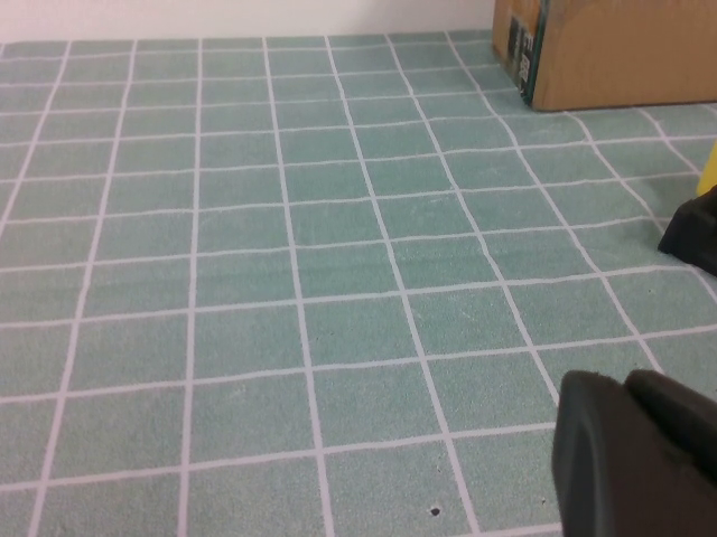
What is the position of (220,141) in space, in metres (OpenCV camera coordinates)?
(-0.085, -0.090, 0.432)

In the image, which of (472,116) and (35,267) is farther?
(472,116)

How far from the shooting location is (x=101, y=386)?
0.926 feet

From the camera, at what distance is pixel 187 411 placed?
27.4 centimetres

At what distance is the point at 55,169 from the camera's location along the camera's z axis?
402mm

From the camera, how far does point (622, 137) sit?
0.441 m

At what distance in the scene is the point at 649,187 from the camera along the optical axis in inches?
15.68

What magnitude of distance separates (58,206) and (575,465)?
0.344 m

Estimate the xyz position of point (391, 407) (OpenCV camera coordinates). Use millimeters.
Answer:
(15, 51, 277)

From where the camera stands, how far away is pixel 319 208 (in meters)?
0.379

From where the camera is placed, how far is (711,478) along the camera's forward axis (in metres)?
0.081

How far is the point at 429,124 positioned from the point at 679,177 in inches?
6.13

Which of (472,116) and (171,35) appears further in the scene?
(171,35)

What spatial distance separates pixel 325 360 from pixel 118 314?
10.0 centimetres

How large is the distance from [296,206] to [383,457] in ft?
0.556

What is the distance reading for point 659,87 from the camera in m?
0.457

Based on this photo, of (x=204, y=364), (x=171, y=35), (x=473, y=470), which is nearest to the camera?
(x=473, y=470)

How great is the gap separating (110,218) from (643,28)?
0.340 meters

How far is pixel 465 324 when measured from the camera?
313mm

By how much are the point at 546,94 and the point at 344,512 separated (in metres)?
0.325

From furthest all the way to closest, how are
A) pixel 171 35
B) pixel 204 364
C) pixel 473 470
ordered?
1. pixel 171 35
2. pixel 204 364
3. pixel 473 470

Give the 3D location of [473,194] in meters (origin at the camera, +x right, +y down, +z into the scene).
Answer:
(0.069, -0.052, 0.393)

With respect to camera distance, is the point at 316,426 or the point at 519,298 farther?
the point at 519,298
